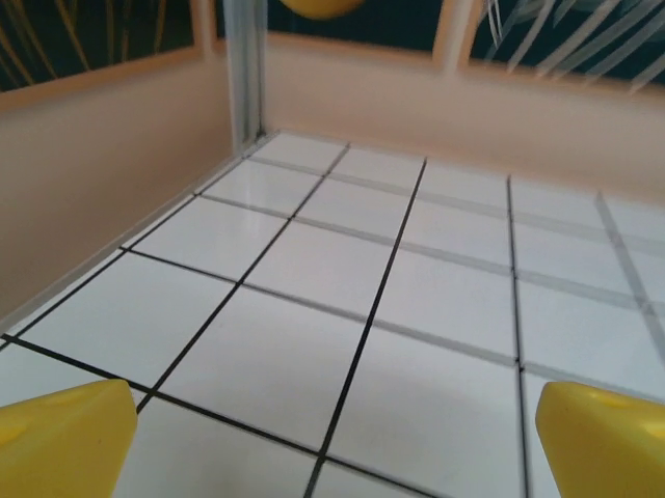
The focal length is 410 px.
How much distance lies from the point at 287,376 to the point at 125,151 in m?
0.27

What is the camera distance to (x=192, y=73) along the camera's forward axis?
45.7 cm

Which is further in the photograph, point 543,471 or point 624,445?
point 543,471

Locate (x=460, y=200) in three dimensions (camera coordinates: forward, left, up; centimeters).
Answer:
(44.1, -14.0, 5.5)

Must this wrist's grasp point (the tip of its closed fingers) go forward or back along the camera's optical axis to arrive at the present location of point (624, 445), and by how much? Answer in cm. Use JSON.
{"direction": "back", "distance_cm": 2.7}

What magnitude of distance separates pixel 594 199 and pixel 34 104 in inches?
21.59

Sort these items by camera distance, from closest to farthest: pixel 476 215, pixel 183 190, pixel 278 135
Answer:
pixel 476 215 → pixel 183 190 → pixel 278 135

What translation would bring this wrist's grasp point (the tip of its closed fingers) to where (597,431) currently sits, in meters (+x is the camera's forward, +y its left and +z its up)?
(-0.020, -0.047, 0.002)

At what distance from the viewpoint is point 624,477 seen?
6.7 centimetres

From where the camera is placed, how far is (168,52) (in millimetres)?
419

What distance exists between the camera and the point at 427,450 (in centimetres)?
21.3

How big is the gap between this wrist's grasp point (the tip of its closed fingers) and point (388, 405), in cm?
15.3

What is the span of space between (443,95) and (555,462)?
0.49m

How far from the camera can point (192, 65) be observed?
1.493 ft

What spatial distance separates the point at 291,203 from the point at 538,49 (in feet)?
1.06

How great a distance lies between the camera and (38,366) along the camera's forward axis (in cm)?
23.5

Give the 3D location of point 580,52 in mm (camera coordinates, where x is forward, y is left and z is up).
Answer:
(438, -269, 215)

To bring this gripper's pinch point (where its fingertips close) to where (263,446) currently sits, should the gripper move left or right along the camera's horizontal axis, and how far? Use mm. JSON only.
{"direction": "left", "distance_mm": 36}

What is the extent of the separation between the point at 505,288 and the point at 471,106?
0.891ft

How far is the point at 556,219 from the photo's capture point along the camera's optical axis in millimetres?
424

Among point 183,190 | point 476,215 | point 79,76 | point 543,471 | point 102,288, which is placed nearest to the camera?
point 543,471

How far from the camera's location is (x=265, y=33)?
1.732 ft

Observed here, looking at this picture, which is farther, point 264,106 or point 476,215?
point 264,106

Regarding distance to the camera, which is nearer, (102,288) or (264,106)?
(102,288)

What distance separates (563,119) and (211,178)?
40.7cm

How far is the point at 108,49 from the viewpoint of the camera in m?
0.35

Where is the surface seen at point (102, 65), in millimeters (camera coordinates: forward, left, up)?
(345, 193, 158)
